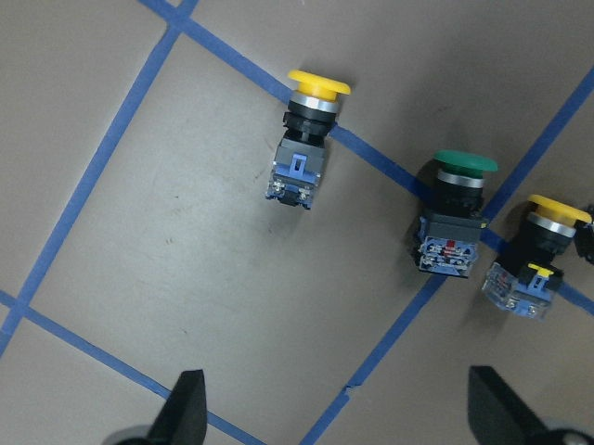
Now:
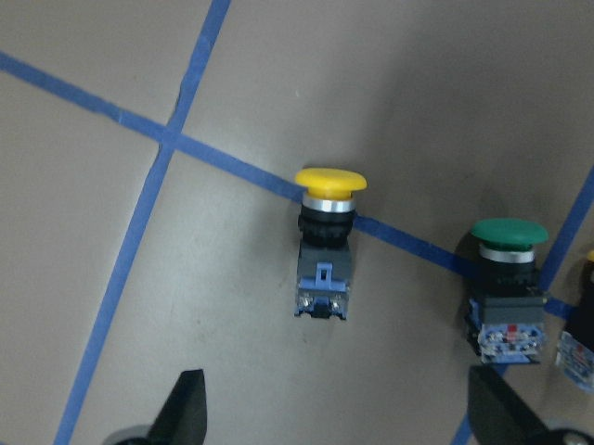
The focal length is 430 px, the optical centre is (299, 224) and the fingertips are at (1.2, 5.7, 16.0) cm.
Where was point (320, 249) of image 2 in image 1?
[299, 142]
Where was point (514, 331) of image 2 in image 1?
[452, 246]
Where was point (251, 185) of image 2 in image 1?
[246, 80]
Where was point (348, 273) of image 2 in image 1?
[319, 170]
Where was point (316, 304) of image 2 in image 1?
[286, 191]
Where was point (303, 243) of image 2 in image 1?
[284, 135]
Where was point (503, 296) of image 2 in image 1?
[448, 215]
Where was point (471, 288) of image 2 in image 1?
[424, 209]
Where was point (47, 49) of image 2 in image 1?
out of view
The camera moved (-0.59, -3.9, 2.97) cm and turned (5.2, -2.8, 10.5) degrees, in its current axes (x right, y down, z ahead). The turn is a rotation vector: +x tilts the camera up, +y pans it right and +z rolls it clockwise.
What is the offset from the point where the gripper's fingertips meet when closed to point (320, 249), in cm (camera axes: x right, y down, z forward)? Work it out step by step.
Match in image 1: (299, 142)
Lens distortion: small
Corrected for the turn = (299, 142) rotated by (-5.2, 2.8, -10.5) degrees = (309, 181)
Shift in y = 181 - 249 = -68 px
Pixels from centre = 181 - 224 = -43 px
Depth = (focal length * move down - pixels from centre * move ahead) / shift = (430 * (-3.9) - (-43) * 2.97) / (-68) = (-1677 - (-127.71)) / (-68) = -1549.29 / (-68) = 22.8 cm
Right of the camera = (x - centre x) * depth / focal length = (320 - 299) * 22.8 / 430 = 1.1 cm
Down from the camera = (y - centre y) * depth / focal length = (249 - 224) * 22.8 / 430 = 1.3 cm
From the fingertips = (right, down, depth) - fingertips = (1.1, 1.3, 22.8) - (1.2, 5.7, 16.0) = (-0.1, -4.4, 6.8) cm
Would closing now pinch that exact spot? no
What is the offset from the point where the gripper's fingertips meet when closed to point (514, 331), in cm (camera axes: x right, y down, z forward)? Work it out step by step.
Match in image 1: (452, 246)
Lens distortion: small
Corrected for the turn = (452, 246) rotated by (-5.2, 2.8, -10.5) degrees = (482, 255)
Shift in y = 255 - 331 = -76 px
Pixels from centre = 255 - 224 = 31 px
Depth = (focal length * move down - pixels from centre * move ahead) / shift = (430 * (-3.9) - 31 * 2.97) / (-76) = (-1677 - 92.07) / (-76) = -1769.07 / (-76) = 23.3 cm
Right of the camera = (x - centre x) * depth / focal length = (514 - 299) * 23.3 / 430 = 11.7 cm
Down from the camera = (y - centre y) * depth / focal length = (331 - 224) * 23.3 / 430 = 5.8 cm
From the fingertips = (right, down, depth) - fingertips = (11.7, 5.8, 23.3) - (1.2, 5.7, 16.0) = (10.5, 0.1, 7.3) cm
Would closing now pinch that exact spot? no
